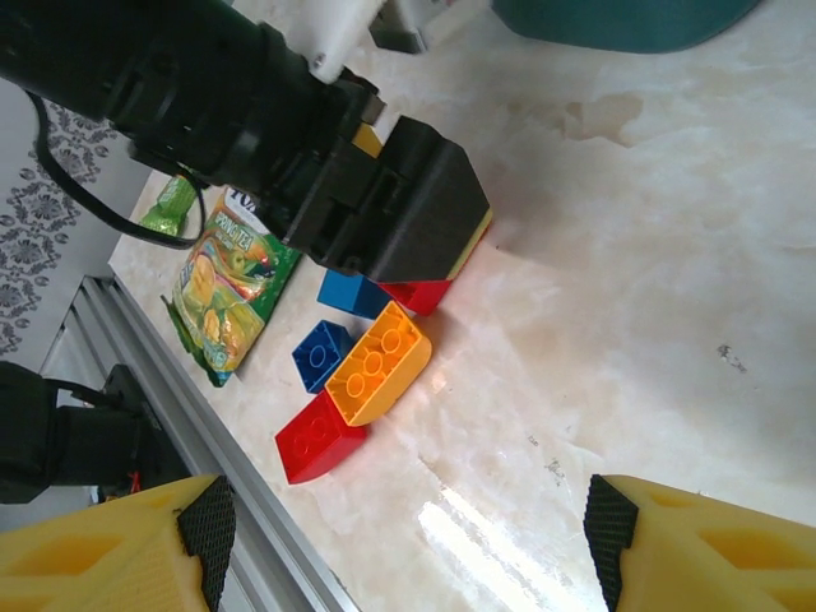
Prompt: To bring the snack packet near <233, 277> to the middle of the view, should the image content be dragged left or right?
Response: right

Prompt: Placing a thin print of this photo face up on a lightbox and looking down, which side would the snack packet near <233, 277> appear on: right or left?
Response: left

